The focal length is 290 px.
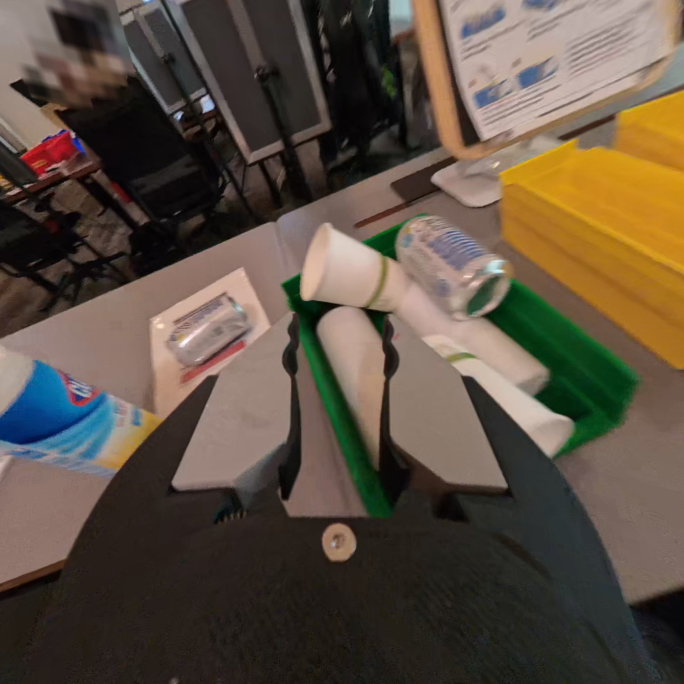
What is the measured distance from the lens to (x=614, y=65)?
38.8 cm

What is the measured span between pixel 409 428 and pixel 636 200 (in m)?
0.446

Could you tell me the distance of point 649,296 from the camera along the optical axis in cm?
26.5

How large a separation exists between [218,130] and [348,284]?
4.595 m

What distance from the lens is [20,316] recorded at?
258.6cm

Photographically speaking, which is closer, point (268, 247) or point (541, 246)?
point (541, 246)

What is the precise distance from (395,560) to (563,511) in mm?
37

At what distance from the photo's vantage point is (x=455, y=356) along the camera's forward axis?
0.231 meters

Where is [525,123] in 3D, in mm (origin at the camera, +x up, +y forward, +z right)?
(296, 389, 249)

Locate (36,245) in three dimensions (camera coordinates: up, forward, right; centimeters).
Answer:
(65.9, 196.2, -209.1)

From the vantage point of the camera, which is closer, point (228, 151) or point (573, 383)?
point (573, 383)

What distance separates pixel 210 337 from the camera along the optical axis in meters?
0.446

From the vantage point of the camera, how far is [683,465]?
0.241 metres

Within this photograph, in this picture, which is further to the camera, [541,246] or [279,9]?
[279,9]

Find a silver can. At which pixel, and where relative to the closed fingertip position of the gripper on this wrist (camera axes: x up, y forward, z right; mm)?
[451, 266], offset (54, 107, 100)

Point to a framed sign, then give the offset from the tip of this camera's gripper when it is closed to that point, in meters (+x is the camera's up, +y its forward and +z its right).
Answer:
[537,66], offset (0.351, 0.228, 0.259)

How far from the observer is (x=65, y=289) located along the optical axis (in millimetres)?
2454

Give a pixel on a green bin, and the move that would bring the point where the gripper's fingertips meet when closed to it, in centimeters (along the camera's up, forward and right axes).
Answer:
[577, 366], offset (-3.5, 8.7, 19.7)

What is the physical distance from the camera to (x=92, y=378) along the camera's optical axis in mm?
537

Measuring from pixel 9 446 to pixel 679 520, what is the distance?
22.29 inches
